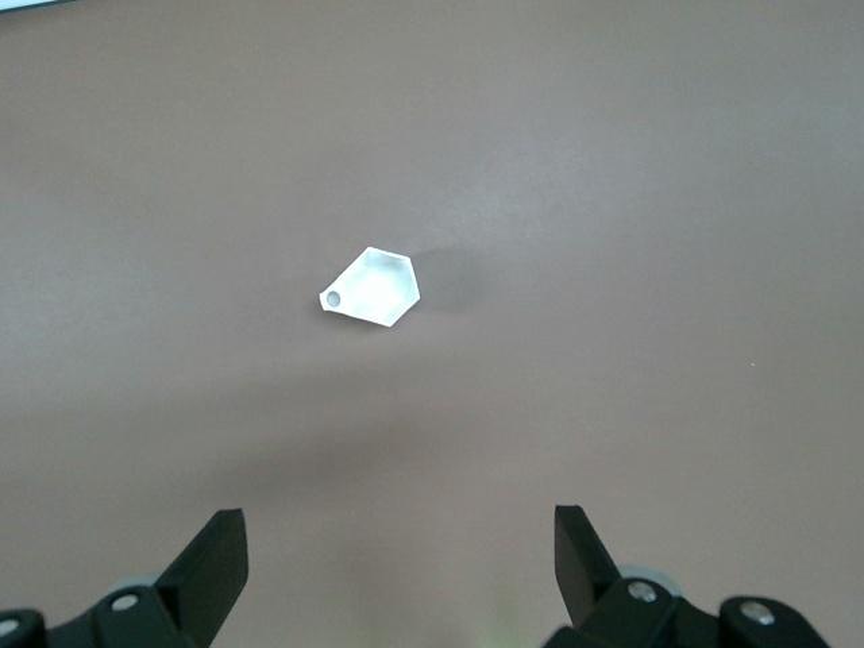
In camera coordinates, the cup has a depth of twenty-three inches.
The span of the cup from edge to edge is four inches.
